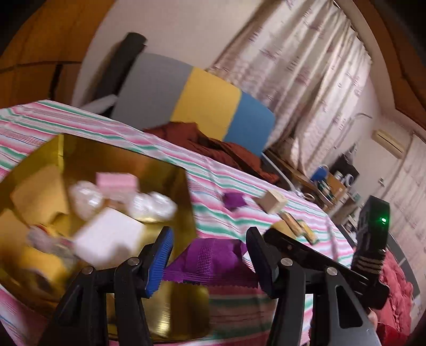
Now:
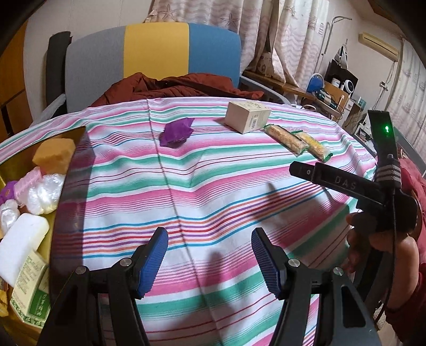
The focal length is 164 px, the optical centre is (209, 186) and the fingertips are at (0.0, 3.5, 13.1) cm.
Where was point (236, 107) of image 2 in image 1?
[271, 196]
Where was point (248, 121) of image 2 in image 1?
[274, 206]
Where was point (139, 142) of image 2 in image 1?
[210, 197]
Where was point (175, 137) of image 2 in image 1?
[233, 204]
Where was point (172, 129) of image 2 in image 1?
[233, 199]
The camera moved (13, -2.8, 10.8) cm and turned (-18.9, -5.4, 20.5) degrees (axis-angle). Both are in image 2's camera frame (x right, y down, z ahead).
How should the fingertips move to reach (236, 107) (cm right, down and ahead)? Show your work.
Match in image 1: (271, 196)
Lens distortion: small
With the camera's turn undone = (271, 196) rotated by (18.9, 5.4, -20.5) degrees = (283, 113)
Parallax in x = 283 − 236 = 47 px
Pixels from centre = 283 − 209 = 74 px
Depth = (focal length × move right − pixels from centre × move ahead) ÷ parallax = (164 × 13 − 74 × 10.8) ÷ 47 = (2132 − 799.2) ÷ 47 = 1332.8 ÷ 47 = 28.4 cm
Right of the camera ≈ 5.2 cm
Down from the camera ≈ -15.0 cm
Offset = (right, down, depth) − fingertips = (5.2, -15.0, 28.4) − (0.0, 3.5, 13.1) = (5.2, -18.5, 15.3) cm
Between the fingers? no
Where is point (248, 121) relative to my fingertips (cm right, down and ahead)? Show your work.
Match in image 1: (274, 206)
Lens distortion: too large to triangulate
Estimated depth ≈ 28.1 cm
Right of the camera ≈ 7.2 cm
Down from the camera ≈ -12.0 cm
Offset = (right, down, depth) − fingertips = (7.2, -12.0, 28.1) − (0.0, 3.5, 13.1) = (7.2, -15.5, 15.0) cm
Between the fingers? no
